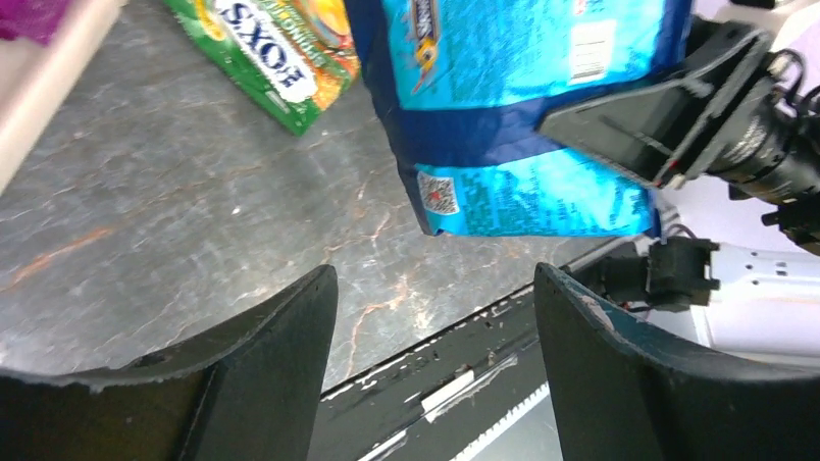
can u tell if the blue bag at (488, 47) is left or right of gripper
Right.
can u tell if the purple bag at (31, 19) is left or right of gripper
Left.
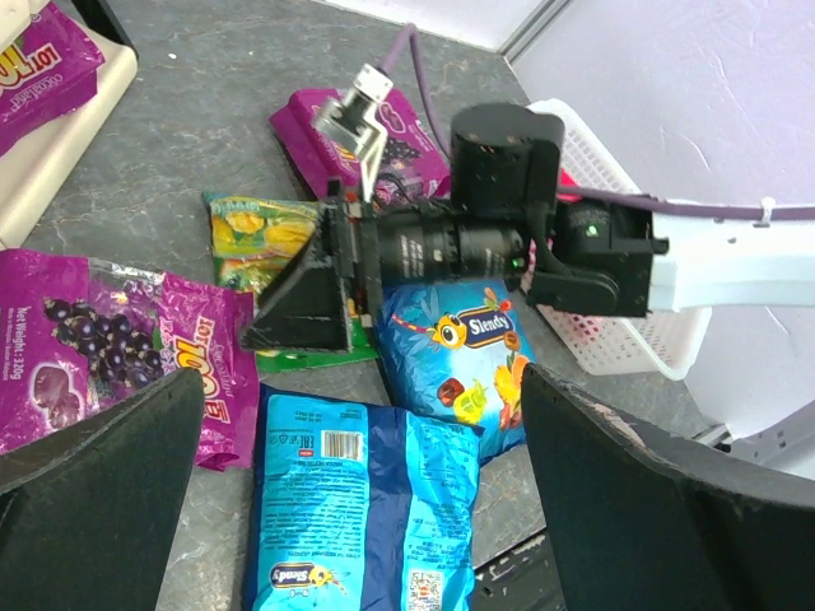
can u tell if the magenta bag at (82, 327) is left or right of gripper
Left.
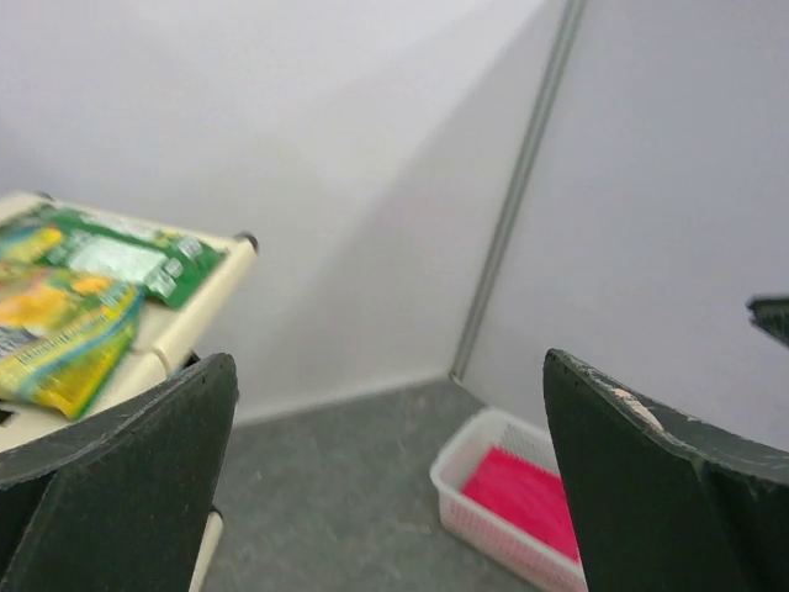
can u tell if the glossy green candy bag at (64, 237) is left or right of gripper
Left.
